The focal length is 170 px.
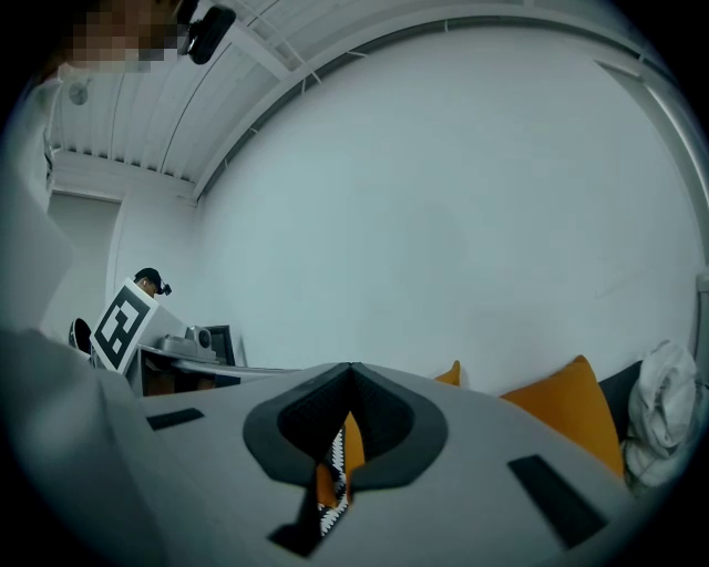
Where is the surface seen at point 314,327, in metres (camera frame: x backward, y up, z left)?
(-0.684, -0.196, 0.159)

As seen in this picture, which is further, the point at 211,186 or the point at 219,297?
the point at 211,186

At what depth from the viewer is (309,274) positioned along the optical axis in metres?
0.714

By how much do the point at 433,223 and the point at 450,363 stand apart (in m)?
0.434

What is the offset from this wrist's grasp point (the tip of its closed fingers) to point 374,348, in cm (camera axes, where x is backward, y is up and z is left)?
(-44.5, -18.0, -8.6)

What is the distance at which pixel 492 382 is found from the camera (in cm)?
36.1

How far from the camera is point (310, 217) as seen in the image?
2.410 ft

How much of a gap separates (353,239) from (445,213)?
1.082ft

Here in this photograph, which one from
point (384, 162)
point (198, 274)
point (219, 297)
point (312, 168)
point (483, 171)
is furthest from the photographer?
point (198, 274)

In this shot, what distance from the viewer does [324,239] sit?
2.251ft

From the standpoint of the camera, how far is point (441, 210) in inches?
18.54

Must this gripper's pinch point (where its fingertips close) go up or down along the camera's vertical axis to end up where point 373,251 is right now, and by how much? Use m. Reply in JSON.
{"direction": "up", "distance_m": 0.153}

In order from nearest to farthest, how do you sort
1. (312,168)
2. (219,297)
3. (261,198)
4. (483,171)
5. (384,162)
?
(483,171) < (384,162) < (312,168) < (261,198) < (219,297)

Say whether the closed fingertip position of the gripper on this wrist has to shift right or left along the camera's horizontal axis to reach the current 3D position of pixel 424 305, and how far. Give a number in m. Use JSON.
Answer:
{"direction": "right", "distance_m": 0.229}

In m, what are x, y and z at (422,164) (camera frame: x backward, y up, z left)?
(-0.501, 0.414, -0.251)

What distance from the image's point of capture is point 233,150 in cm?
131.9

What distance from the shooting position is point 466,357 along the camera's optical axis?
1.342ft

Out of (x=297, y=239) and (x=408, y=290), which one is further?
(x=297, y=239)

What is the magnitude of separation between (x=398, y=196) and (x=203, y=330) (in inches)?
24.43

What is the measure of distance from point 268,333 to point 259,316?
4.87 inches

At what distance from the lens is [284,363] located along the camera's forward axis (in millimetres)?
766

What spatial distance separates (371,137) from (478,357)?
3.017ft

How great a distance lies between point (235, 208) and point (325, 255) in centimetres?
109.8

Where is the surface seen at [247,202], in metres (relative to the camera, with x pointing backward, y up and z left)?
(-1.063, 0.584, 0.773)

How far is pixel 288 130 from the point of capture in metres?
0.929

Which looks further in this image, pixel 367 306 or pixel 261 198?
pixel 261 198

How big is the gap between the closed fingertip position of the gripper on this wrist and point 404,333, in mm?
452
